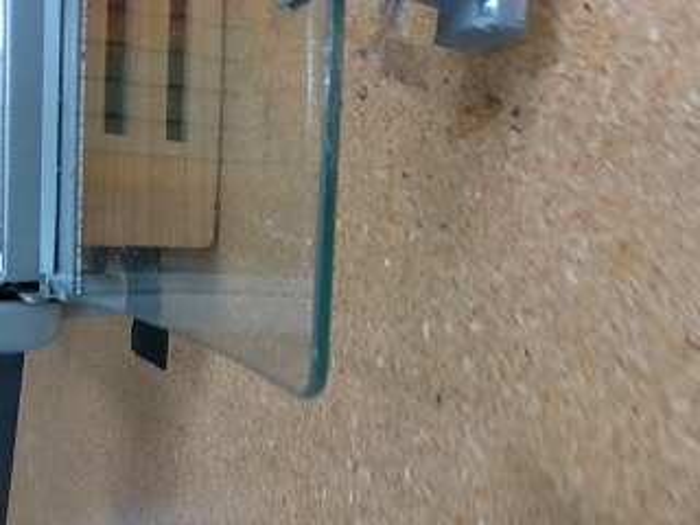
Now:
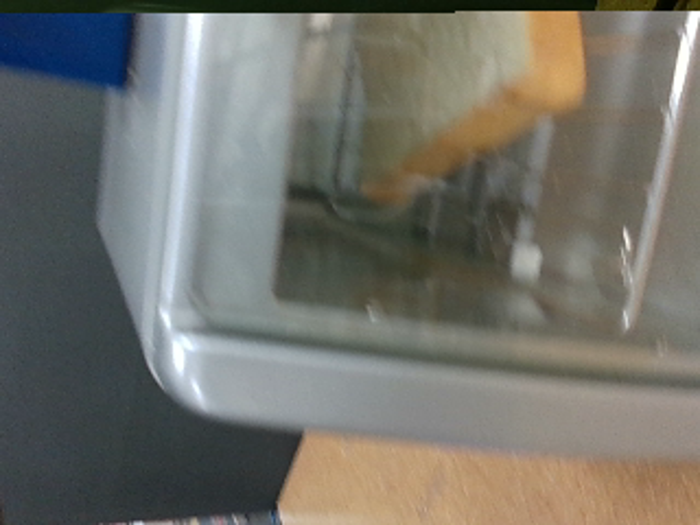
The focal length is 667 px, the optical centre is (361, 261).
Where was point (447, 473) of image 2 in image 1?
[76, 464]
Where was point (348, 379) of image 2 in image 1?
out of view
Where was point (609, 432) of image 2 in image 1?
out of view
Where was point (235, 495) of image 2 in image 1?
out of view
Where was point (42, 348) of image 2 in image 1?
out of view
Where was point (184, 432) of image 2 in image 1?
out of view
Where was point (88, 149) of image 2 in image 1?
out of view
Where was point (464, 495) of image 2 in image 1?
[84, 479]
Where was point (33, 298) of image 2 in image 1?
out of view
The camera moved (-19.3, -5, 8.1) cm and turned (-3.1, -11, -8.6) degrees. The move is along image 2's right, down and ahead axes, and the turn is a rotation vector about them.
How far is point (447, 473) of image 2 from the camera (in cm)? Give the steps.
Match in image 1: (76, 464)
Lens distortion: small
With the camera's turn undone = (76, 464) rotated by (3.1, 11, 8.6) degrees = (198, 382)
Parallax in x = 198 - 447 = -249 px
Pixels from centre = 198 - 361 = -163 px
Depth = (focal length * move right - pixels from centre * move ahead) / parallax = (667 * (-19.3) - (-163) * 8.1) / (-249) = (-12873.1 - (-1320.3)) / (-249) = -11552.8 / (-249) = 46.4 cm
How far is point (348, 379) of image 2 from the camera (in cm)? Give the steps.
Match in image 1: out of view, so can't triangulate
Depth by eye: about 14.9 cm
